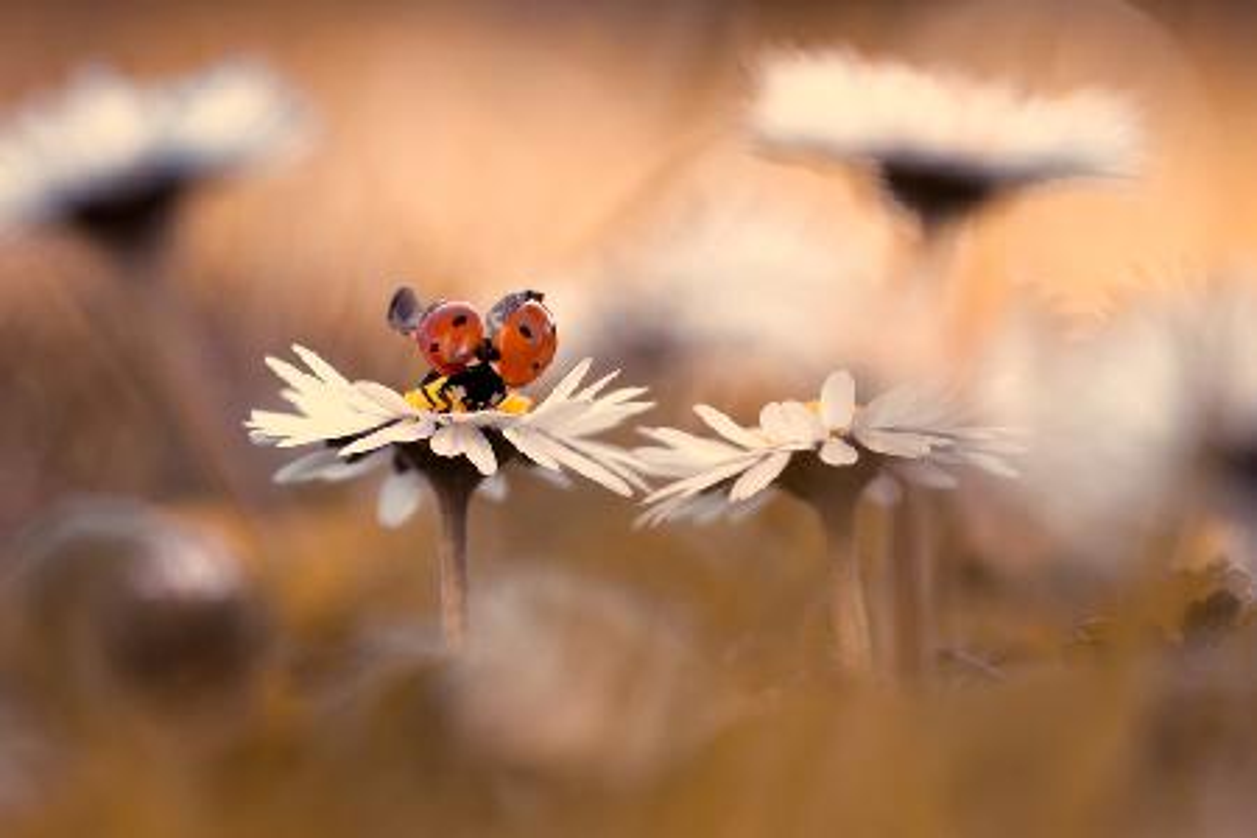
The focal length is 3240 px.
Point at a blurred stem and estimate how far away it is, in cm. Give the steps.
Pixel: (914, 590)
Edge pixels: (914, 493), (914, 682)
Apparent span = 682 - 493 = 189 px
True span ≈ 1.0 cm
Depth = focal length * true span / apparent span = 3240 * 1.0 / 189 = 17.1 cm
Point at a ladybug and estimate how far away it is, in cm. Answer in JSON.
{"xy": [476, 347], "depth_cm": 17.2}
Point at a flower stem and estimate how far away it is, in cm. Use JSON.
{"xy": [453, 551], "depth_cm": 17.6}
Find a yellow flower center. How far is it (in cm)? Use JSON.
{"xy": [456, 406], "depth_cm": 17.2}
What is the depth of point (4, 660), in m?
0.165
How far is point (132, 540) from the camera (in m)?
0.172
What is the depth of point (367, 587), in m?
0.200
